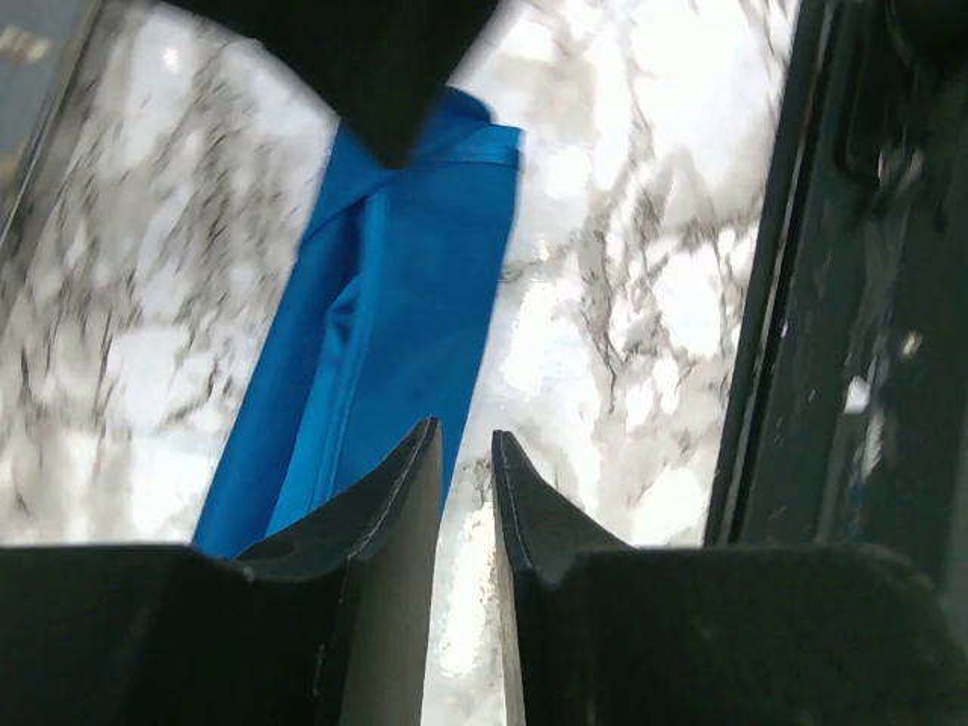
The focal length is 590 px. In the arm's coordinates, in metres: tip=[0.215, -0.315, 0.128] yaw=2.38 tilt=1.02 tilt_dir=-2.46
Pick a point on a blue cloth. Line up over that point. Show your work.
Blue cloth: pixel (374, 344)
Spot straight below the gripper: (424, 447)
Gap right in the image ≈ -0.022 m
Gap up in the image ≈ 0.040 m
Image right, in the arm's axes = (cos(yaw), sin(yaw)) = (cos(2.38), sin(2.38)) = (-0.724, 0.690)
Image up, in the arm's axes = (-sin(yaw), cos(yaw)) = (-0.690, -0.724)
Move = gap right × image right + gap up × image up = -0.022 × (-0.724, 0.690) + 0.040 × (-0.690, -0.724) = (-0.012, -0.044) m
New position = tip + move = (0.215, -0.315) + (-0.012, -0.044) = (0.203, -0.359) m
Distance to move = √((-0.012)² + (-0.044)²) = 0.046 m
Lined up to begin with (within 0.02 m)? 0.046 ≥ 0.02, so no
